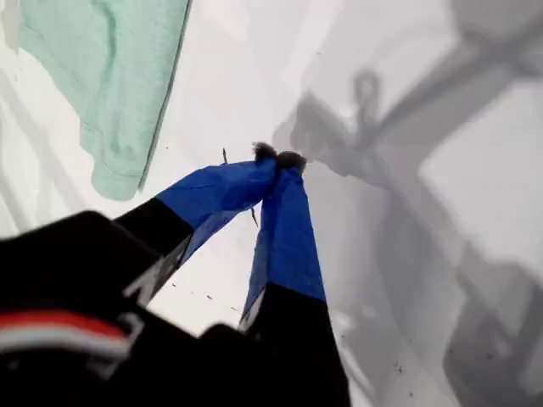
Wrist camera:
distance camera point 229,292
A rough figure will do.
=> 10 inches.
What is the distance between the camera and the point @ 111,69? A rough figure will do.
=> 10 inches.
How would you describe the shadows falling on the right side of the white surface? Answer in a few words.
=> Grey, soft-edged and overlapping
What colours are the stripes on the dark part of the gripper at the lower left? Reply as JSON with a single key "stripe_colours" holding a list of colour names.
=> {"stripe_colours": ["red", "white"]}
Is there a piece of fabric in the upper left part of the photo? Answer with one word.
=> Yes
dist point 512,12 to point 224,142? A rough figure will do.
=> 5 inches.
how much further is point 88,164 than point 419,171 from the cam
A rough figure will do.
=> 7 inches.
